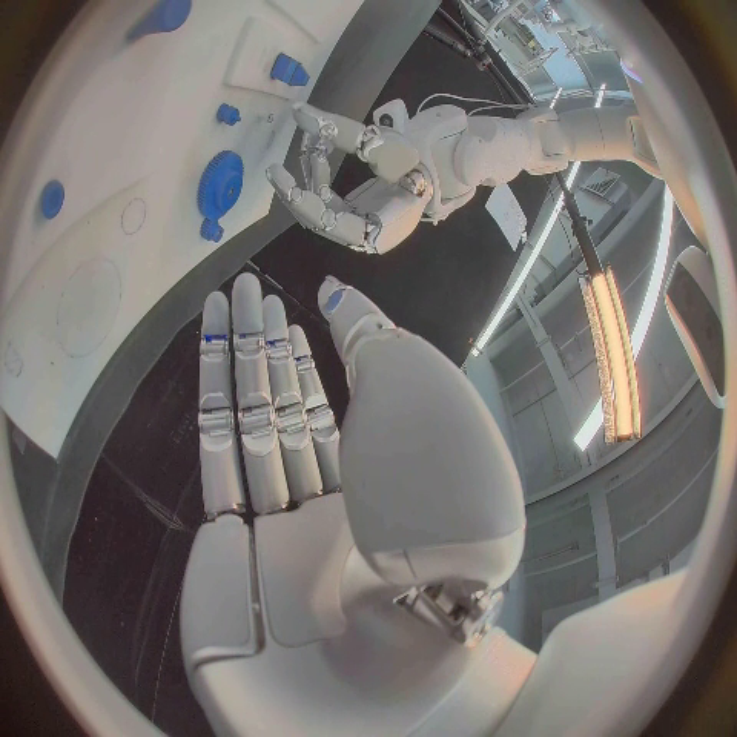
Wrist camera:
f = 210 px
Range to the surface at <255, 200> (inches)? -> about 9.5 inches
Point to a round disc, then give the depth in inches. If something is missing from the image, reply "unknown". -> <221, 185>, 5.6 inches
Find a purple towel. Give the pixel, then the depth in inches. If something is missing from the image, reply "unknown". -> unknown
How far does the camera sit from the surface at <174, 358> (inches)? -> about 20.6 inches
